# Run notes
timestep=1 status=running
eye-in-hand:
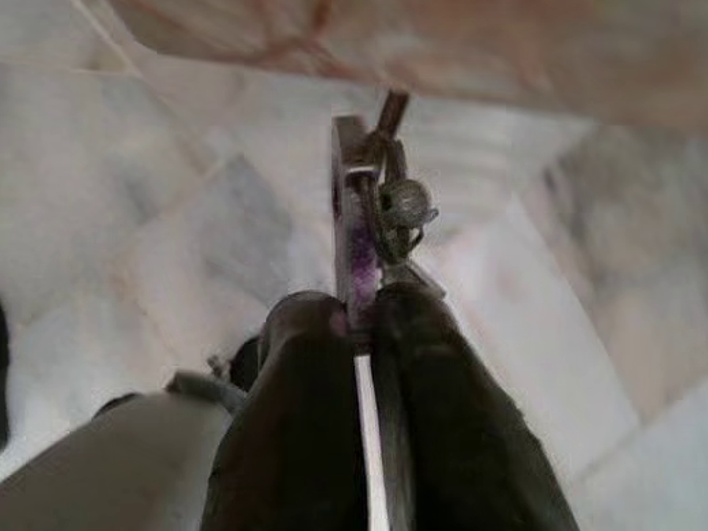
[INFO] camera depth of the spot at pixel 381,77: 371 millimeters
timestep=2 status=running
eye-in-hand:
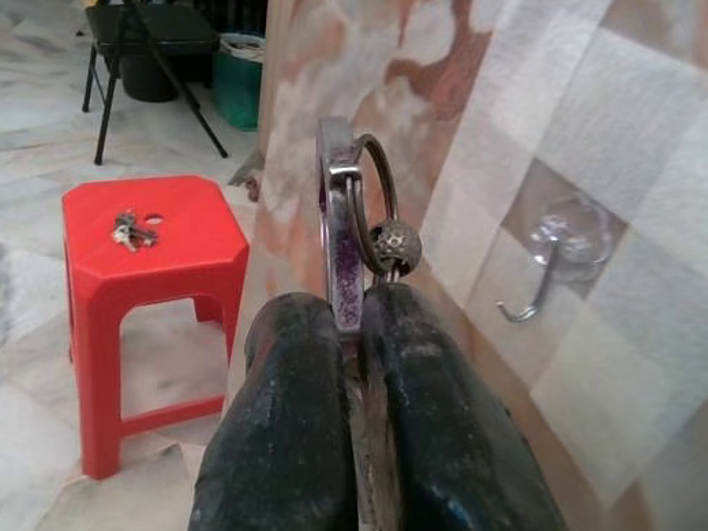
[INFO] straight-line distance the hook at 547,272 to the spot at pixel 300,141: 187 millimeters
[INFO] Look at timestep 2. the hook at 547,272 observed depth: 141 millimeters
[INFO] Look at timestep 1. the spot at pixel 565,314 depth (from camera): 671 millimeters
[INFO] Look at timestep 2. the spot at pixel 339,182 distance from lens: 107 millimeters
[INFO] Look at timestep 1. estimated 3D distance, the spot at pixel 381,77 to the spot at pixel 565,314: 423 millimeters
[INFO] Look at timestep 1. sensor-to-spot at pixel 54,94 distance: 647 millimeters
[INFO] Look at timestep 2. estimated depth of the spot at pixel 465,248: 177 millimeters
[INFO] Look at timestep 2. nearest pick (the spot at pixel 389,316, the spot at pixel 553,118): the spot at pixel 389,316
